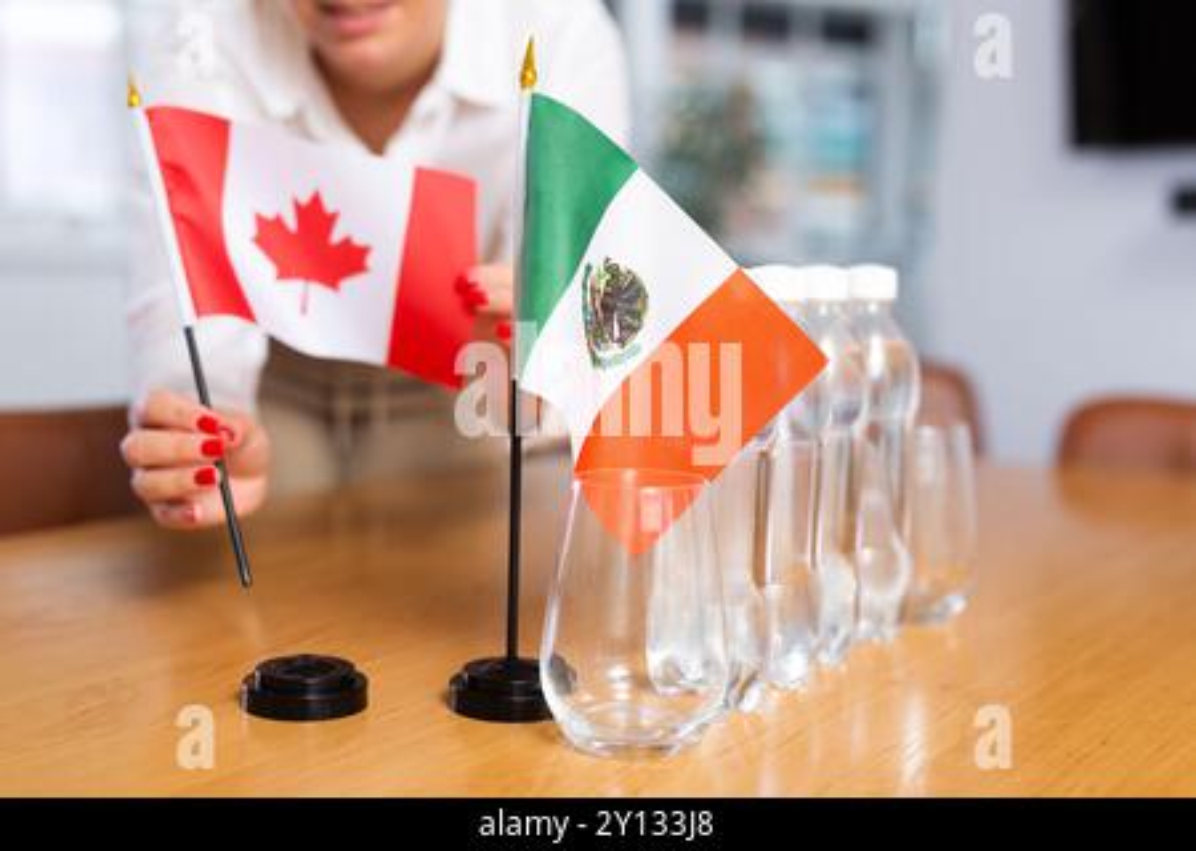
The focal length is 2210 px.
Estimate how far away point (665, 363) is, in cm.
105.4
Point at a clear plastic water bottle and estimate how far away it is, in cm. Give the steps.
Location: (827, 437)
Opposite edges: (817, 267), (838, 660)
Span in the image = sqrt((838 - 817)**2 + (660 - 267)**2) = 394 px
Physical span ~ 20.6 cm
Distance = focal length * physical span / span in the image = 2210 * 20.6 / 394 = 115.5 cm
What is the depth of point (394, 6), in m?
1.40
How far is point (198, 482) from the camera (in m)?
1.21
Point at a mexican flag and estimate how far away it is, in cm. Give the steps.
Location: (641, 317)
Opposite edges: (530, 105), (726, 461)
Span in the image = sqrt((726 - 530)**2 + (461 - 105)**2) = 406 px
Physical span ~ 19.3 cm
Distance = focal length * physical span / span in the image = 2210 * 19.3 / 406 = 105.1 cm
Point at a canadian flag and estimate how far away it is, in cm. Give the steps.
Location: (317, 240)
Opposite edges: (144, 139), (471, 317)
Span in the image = sqrt((471 - 144)**2 + (317 - 139)**2) = 372 px
Physical span ~ 20.3 cm
Distance = focal length * physical span / span in the image = 2210 * 20.3 / 372 = 120.6 cm
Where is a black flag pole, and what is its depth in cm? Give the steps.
Location: (508, 668)
Opposite edges: (498, 716), (530, 41)
Span in the image = sqrt((530 - 498)**2 + (716 - 41)**2) = 676 px
Physical span ~ 31.7 cm
Distance = focal length * physical span / span in the image = 2210 * 31.7 / 676 = 103.6 cm
